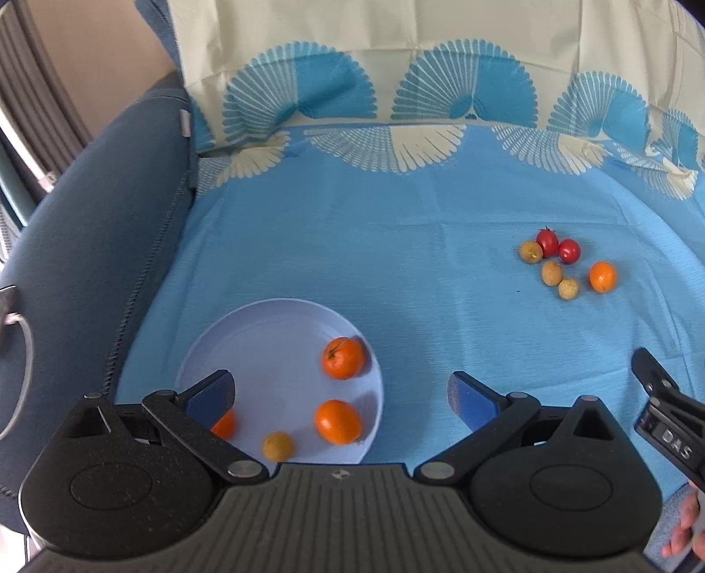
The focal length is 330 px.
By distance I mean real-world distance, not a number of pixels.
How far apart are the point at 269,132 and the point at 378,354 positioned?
42.1 cm

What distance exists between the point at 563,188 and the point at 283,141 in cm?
46.4

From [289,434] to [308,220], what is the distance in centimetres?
26.7

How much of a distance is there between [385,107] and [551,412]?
530 mm

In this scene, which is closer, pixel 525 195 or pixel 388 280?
pixel 388 280

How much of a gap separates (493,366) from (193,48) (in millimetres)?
632

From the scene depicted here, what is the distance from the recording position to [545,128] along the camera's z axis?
1.560 ft

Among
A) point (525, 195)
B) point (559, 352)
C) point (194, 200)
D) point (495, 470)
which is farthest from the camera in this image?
point (194, 200)

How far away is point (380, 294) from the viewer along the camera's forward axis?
13.81 inches

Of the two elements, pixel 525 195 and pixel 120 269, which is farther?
pixel 525 195

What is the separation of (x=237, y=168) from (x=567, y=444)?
55.4 centimetres

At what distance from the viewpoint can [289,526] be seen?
1.77 inches

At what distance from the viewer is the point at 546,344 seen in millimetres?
290

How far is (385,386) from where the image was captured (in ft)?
0.968

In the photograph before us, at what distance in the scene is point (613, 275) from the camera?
0.944 feet

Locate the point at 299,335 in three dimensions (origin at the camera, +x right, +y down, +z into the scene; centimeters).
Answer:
(-4.4, 3.9, 32.1)

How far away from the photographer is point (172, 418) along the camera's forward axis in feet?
0.251

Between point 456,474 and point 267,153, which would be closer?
point 456,474

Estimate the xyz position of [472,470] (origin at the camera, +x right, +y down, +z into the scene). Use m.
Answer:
(0.028, 0.038, 0.060)

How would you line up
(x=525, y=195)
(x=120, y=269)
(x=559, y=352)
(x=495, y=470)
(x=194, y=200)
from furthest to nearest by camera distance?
(x=194, y=200) → (x=525, y=195) → (x=120, y=269) → (x=559, y=352) → (x=495, y=470)

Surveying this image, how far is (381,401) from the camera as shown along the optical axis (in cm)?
26.3

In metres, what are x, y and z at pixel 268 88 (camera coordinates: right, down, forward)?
(-0.123, -0.336, 0.448)

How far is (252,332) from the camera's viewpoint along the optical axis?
32.6 centimetres
